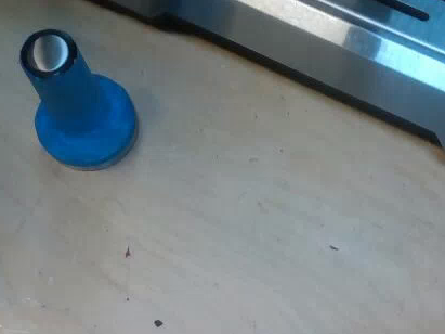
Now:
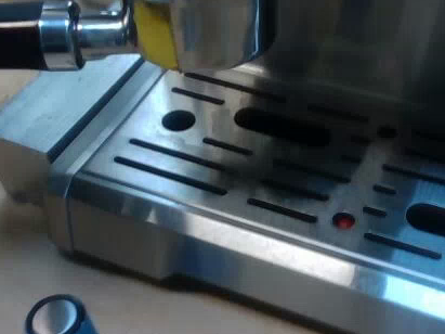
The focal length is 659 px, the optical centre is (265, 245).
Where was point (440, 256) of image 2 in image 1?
[427, 17]
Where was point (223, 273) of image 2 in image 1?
[213, 18]
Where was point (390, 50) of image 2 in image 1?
out of view
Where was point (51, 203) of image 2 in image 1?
out of view
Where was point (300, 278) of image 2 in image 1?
[288, 29]
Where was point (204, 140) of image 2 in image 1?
out of view
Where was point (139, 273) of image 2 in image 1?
[130, 9]
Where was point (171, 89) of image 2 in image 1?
out of view
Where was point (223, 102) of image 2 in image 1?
out of view
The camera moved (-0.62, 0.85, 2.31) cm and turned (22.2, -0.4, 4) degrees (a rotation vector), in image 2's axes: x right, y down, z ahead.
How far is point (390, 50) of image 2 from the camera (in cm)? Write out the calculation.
Match in image 1: out of view, so can't triangulate
Depth ≈ 35.1 cm
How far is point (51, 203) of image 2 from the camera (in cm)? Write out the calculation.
Match in image 1: out of view, so can't triangulate
Depth ≈ 35.2 cm
